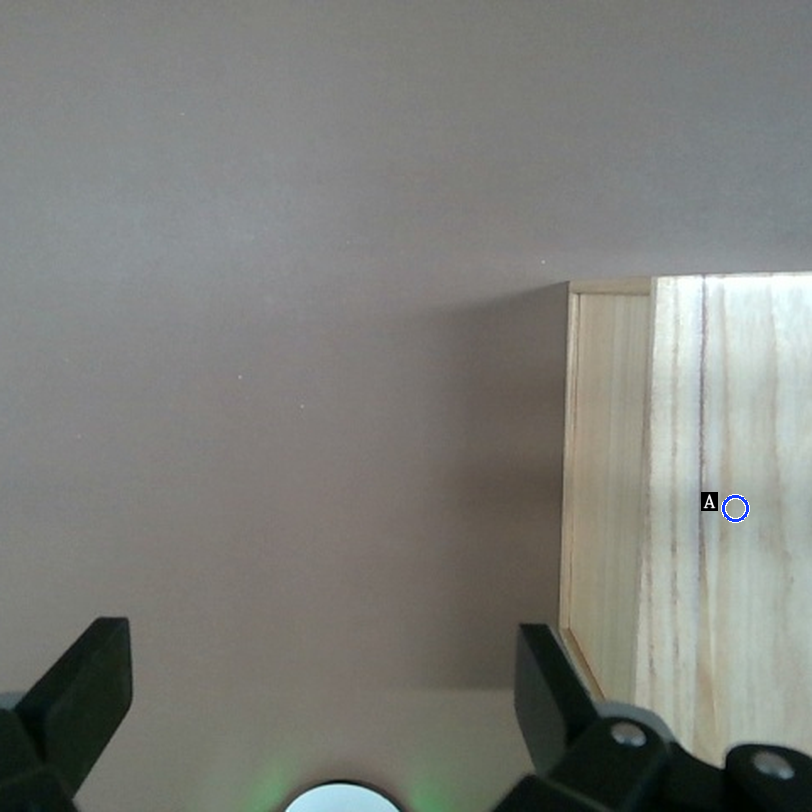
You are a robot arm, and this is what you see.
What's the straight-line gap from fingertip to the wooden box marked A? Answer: approximately 34.3 cm
